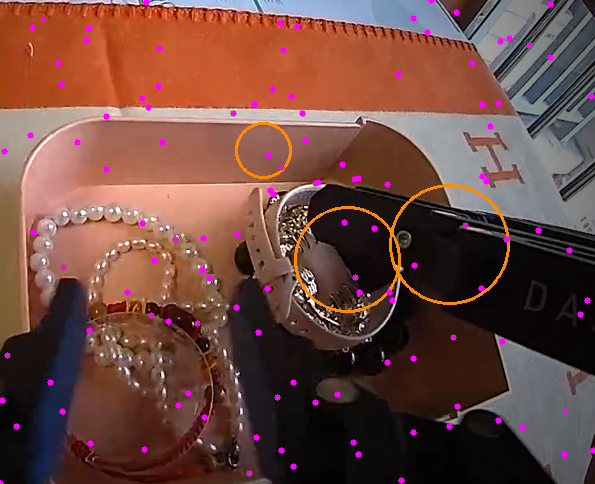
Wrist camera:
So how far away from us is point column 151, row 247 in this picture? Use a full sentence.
From the viewpoint of this photo, point column 151, row 247 is 198 millimetres away.
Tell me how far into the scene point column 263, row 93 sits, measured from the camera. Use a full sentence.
Point column 263, row 93 sits 270 millimetres from the camera.
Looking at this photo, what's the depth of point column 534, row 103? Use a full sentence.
In this image, the depth of point column 534, row 103 is roughly 1499 millimetres.
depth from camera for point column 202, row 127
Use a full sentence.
The z-distance from the camera to point column 202, row 127 is 187 millimetres.
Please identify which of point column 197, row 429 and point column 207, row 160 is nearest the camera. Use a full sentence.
In the depth comparison of point column 197, row 429 and point column 207, row 160, the closer one is point column 197, row 429.
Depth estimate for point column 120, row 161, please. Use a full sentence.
The camera sees point column 120, row 161 at a depth of 189 millimetres.
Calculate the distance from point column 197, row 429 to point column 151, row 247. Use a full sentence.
Measured in 3D, the distance from point column 197, row 429 to point column 151, row 247 is 75 millimetres.
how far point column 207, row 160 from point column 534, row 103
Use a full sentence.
The vector from point column 207, row 160 to point column 534, row 103 has a length of 1589 millimetres.
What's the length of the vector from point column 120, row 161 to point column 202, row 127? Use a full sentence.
The distance from point column 120, row 161 to point column 202, row 127 is 36 millimetres.
